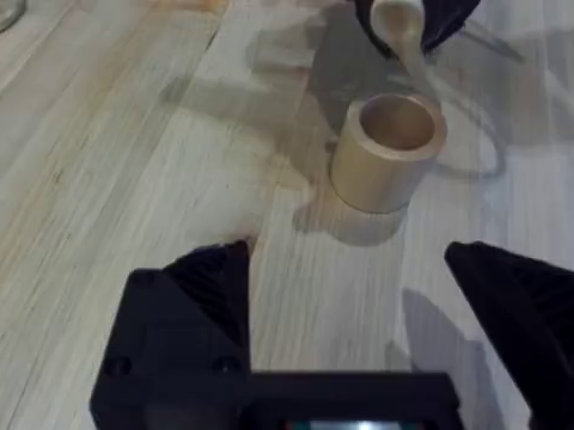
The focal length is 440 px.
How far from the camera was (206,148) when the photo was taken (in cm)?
31.5

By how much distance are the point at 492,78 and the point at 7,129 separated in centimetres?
38.6

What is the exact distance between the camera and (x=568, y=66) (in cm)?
39.2

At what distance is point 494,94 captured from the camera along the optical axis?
14.45 inches

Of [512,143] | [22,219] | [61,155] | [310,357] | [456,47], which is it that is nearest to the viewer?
[310,357]

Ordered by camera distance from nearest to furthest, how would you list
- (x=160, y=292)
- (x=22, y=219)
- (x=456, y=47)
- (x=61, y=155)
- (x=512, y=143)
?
(x=160, y=292), (x=22, y=219), (x=61, y=155), (x=512, y=143), (x=456, y=47)

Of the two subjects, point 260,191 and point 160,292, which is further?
point 260,191

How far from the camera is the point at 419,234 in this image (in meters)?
0.292

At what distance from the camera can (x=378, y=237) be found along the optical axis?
0.289m

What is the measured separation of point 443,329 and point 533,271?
96 millimetres

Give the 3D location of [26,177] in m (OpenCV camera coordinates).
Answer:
(-0.181, -0.026, 0.289)

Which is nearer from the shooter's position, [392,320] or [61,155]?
[392,320]

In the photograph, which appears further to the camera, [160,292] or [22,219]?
[22,219]

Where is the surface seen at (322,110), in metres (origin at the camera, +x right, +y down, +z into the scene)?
(0.027, -0.081, 0.344)

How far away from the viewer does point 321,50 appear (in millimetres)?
380

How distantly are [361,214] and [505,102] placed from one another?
167 mm

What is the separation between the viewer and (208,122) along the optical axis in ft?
1.077

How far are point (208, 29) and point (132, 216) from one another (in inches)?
7.83

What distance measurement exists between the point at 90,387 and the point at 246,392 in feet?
0.538

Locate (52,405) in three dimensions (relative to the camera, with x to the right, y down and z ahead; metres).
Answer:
(-0.124, 0.100, 0.219)

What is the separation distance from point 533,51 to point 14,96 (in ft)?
1.429

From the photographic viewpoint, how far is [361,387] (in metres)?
0.102

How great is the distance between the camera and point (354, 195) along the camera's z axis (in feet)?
0.949
